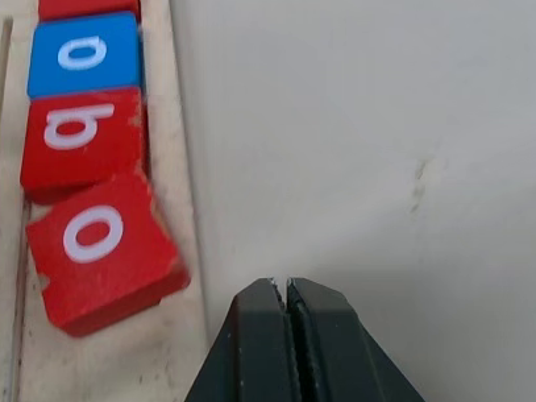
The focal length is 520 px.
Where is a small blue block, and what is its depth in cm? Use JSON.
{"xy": [79, 54], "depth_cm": 15.0}
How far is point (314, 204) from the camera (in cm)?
12.8
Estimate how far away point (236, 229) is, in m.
0.125
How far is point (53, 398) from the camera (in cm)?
10.8
